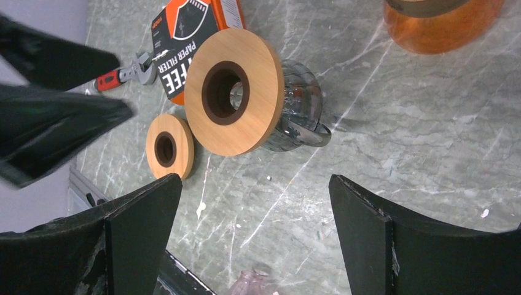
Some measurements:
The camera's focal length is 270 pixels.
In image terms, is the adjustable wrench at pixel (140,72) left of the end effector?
yes
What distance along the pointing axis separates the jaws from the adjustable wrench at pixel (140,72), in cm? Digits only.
34.7
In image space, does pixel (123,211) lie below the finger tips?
yes
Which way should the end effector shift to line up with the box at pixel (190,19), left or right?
left
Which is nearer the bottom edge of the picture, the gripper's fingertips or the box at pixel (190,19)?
the gripper's fingertips
